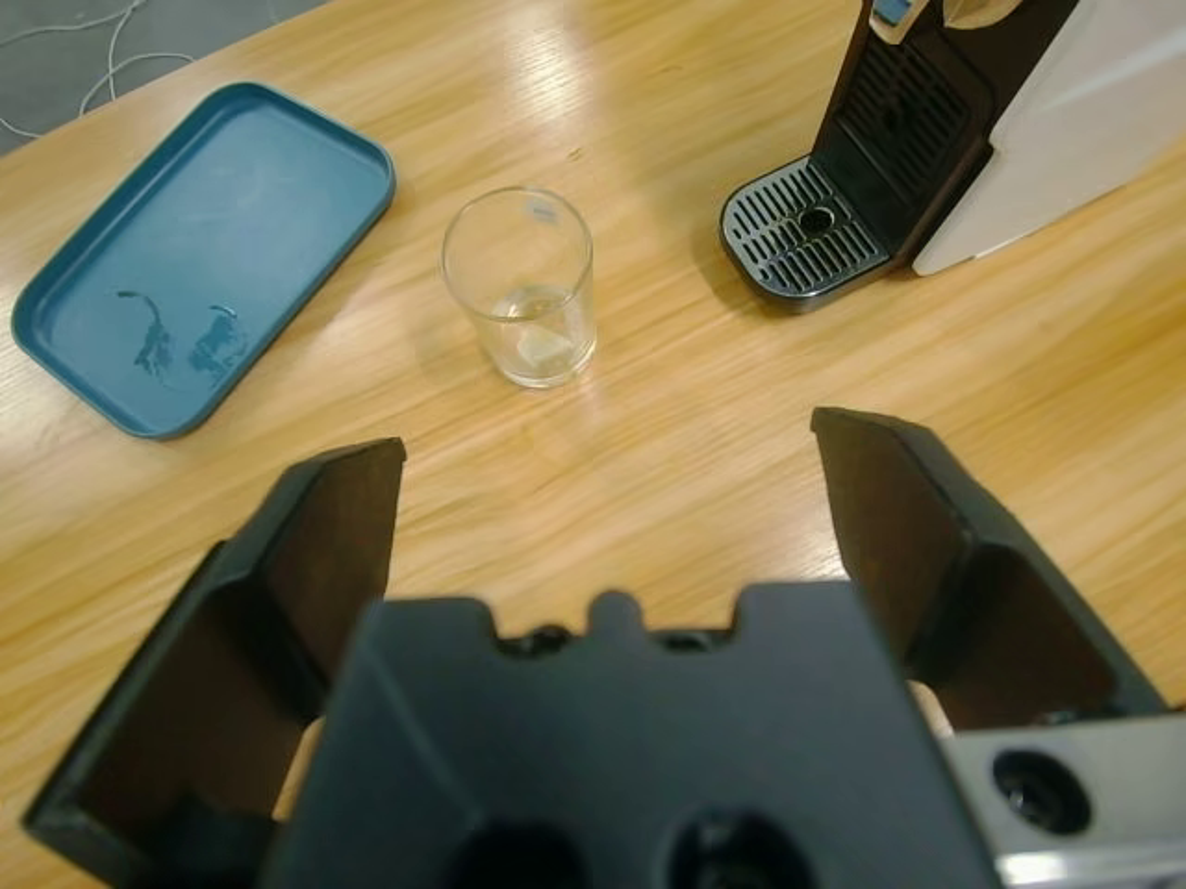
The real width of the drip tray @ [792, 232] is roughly 7 cm.
